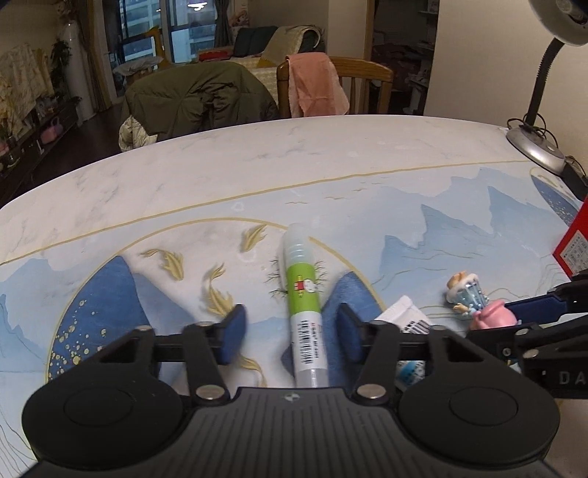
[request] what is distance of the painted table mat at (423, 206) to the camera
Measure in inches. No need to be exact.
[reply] roughly 10 in
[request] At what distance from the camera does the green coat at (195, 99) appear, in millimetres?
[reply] roughly 882 mm
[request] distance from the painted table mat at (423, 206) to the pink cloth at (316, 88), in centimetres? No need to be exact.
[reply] roughly 80 cm
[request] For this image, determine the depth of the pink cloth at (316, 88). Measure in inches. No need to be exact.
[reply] roughly 34 in
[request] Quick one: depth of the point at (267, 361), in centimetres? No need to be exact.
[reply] roughly 15 cm
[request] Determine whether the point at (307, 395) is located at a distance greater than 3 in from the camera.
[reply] no
